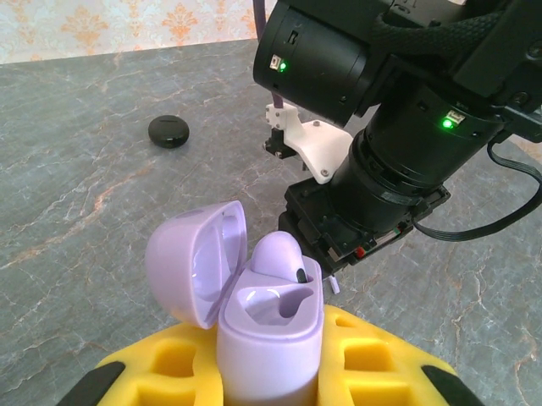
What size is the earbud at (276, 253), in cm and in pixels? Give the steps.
Real size ≈ 1.2 cm
Opposite edges: (255, 248), (302, 260)
Size in pixels = √((302 − 255)² + (260 − 248)²) = 49 px
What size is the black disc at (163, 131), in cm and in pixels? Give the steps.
Real size ≈ 4.8 cm
Opposite edges: (148, 131), (189, 131)
Size in pixels = 189 − 148 = 41 px
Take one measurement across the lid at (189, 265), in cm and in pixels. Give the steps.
Real size ≈ 2.8 cm
Opposite edges: (167, 310), (221, 203)
Size in pixels = √((221 − 167)² + (310 − 203)²) = 120 px
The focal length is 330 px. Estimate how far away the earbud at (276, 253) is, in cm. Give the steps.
Distance from the camera = focal length × real size ÷ size in pixels = 330 × 1.2 ÷ 49 = 8.1 cm
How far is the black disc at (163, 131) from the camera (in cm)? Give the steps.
Distance from the camera = focal length × real size ÷ size in pixels = 330 × 4.8 ÷ 41 = 38.6 cm
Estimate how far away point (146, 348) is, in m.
0.067
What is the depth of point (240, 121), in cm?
47.0
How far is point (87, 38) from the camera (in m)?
0.486
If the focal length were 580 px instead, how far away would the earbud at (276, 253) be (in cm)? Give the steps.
Distance from the camera = focal length × real size ÷ size in pixels = 580 × 1.2 ÷ 49 = 14.2 cm
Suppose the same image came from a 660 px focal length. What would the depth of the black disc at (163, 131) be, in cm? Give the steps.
Distance from the camera = focal length × real size ÷ size in pixels = 660 × 4.8 ÷ 41 = 77.3 cm
